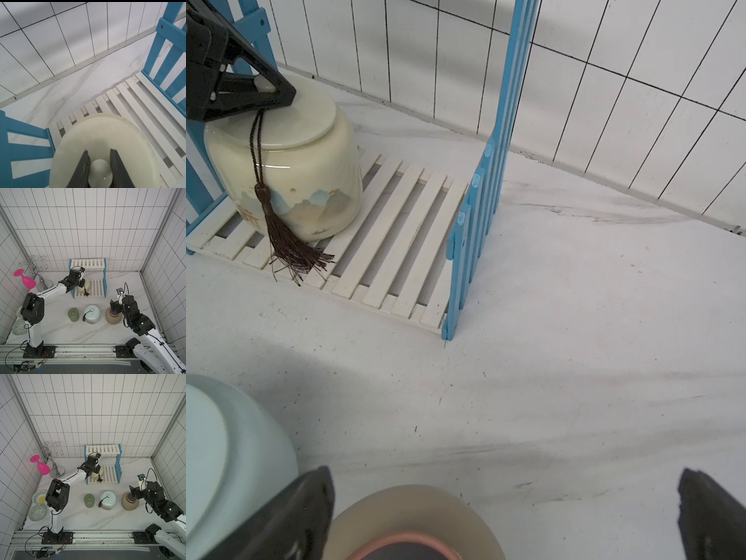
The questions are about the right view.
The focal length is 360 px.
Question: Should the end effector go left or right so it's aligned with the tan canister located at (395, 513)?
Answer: Left

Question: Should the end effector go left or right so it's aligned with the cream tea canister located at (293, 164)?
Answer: Left

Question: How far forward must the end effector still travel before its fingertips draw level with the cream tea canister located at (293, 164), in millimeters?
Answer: 251 millimeters

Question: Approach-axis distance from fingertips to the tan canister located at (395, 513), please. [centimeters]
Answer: 5.5 centimeters

